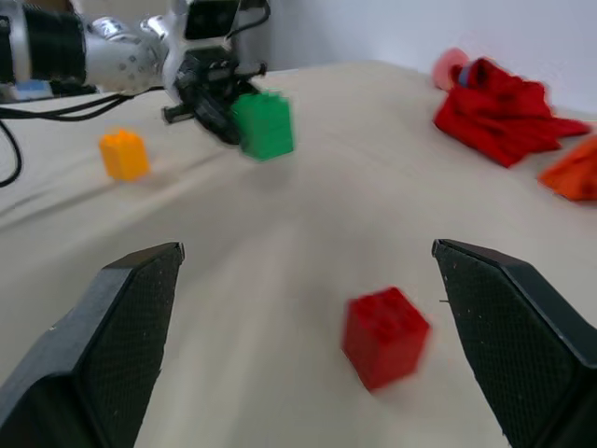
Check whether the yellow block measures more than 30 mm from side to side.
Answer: Yep
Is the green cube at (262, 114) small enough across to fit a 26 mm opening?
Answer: Nope
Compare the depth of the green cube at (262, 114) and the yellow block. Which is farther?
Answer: yellow block
